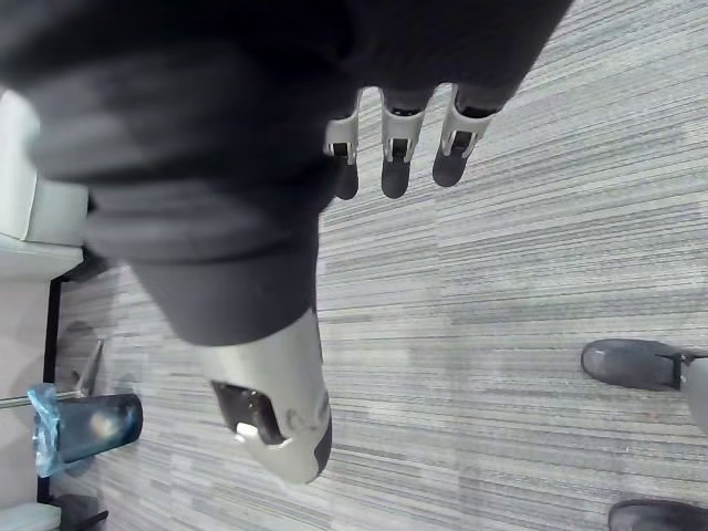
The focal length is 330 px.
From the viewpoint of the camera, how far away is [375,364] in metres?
0.68

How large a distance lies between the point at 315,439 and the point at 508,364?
0.55 meters

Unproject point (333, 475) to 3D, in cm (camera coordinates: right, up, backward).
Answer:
(-2.3, -42.2, -70.7)

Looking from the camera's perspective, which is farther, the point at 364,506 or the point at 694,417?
the point at 364,506

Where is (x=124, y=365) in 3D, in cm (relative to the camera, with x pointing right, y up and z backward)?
(-84.8, -34.9, -129.6)

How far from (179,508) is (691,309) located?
1269 millimetres

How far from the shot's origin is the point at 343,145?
127 mm

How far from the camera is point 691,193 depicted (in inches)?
17.88

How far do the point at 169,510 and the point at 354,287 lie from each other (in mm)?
930

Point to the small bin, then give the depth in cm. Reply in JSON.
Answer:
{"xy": [90, 427], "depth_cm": 108.6}

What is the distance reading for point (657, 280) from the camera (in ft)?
1.52

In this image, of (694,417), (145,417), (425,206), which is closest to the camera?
(694,417)

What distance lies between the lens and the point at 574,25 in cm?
55.4

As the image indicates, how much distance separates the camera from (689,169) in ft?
1.50

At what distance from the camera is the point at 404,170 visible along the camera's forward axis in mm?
174

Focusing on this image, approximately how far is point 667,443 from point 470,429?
0.839ft

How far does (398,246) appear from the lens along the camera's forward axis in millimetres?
678

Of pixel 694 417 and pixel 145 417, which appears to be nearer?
pixel 694 417
